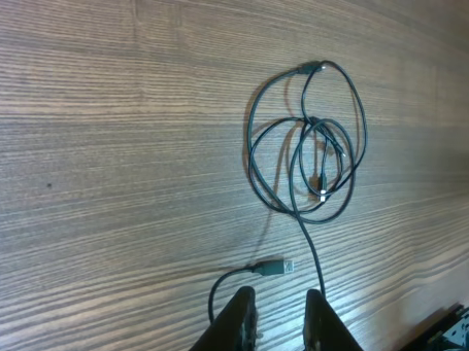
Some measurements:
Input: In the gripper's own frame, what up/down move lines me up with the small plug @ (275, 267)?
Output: Down by 15.7cm.
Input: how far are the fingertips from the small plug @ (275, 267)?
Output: 25.9cm.
